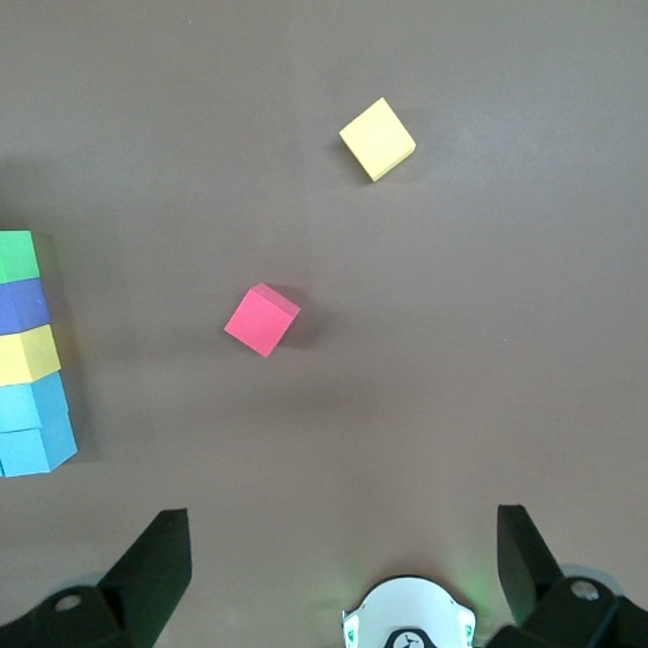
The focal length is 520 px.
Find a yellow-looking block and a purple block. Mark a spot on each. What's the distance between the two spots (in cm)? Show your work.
Yellow-looking block: pixel (377, 135), depth ≈ 56.9 cm
Purple block: pixel (2, 309), depth ≈ 61.3 cm
Offset across the image ≈ 48.3 cm
Depth offset = 61.3 - 56.9 = 4.4 cm
Straight-line distance = sqrt(offset across the image^2 + depth offset^2) = sqrt(48.3^2 + 4.4^2) = 48.5 cm
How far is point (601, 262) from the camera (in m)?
0.649
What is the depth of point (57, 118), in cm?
62.7
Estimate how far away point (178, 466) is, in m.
0.714
